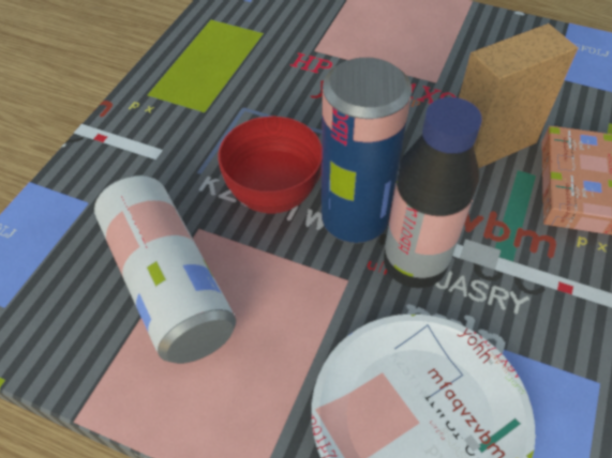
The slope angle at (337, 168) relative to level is 90°.
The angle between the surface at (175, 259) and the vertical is 73°.
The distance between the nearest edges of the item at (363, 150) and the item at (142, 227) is 10 centimeters.
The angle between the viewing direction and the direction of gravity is 36°.
